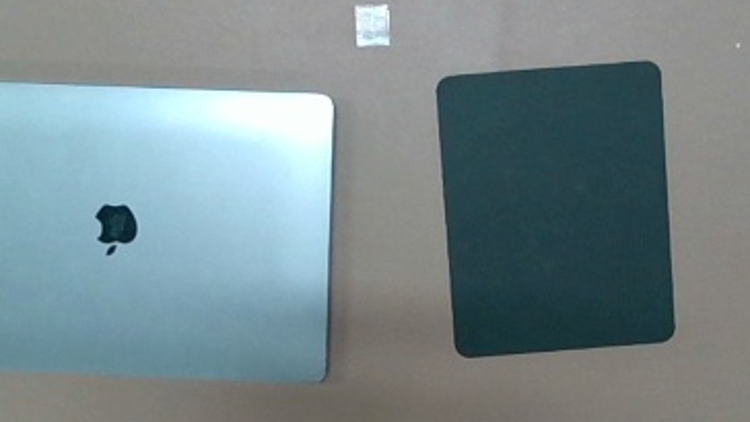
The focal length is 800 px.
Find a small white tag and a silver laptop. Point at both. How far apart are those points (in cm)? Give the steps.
Small white tag: at (371, 17), depth ≈ 57.6 cm
Silver laptop: at (106, 229), depth ≈ 57.5 cm
Gap across the image ≈ 24.5 cm
Depth gap = 57.6 − 57.5 = 0.1 cm
Straight-line distance = √(gap across the image² + depth gap²) = √(24.5² + 0.1²) = 24.5 cm
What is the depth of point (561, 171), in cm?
58.3
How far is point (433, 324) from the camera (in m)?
0.590
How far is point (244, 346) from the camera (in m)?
0.581
